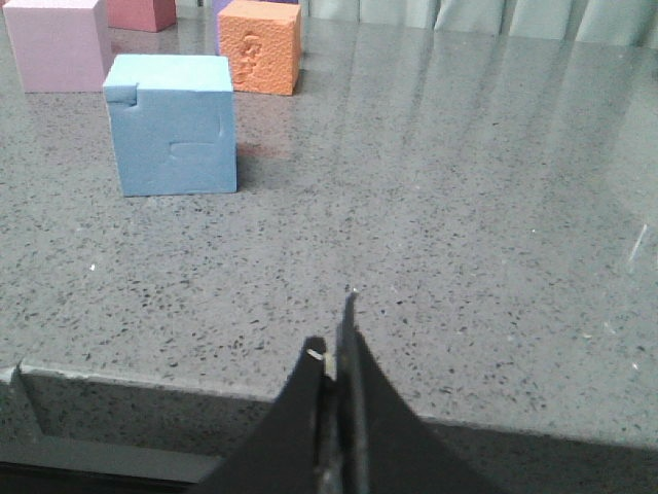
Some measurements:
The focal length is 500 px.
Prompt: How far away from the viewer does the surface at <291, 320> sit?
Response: around 20.5 cm

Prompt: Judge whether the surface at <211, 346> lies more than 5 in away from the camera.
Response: yes

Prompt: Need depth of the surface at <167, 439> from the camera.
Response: around 18.4 cm

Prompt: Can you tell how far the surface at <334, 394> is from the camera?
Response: around 9.7 cm

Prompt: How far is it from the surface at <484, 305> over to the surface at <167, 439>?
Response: around 13.8 cm

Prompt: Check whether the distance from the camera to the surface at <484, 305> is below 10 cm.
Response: no

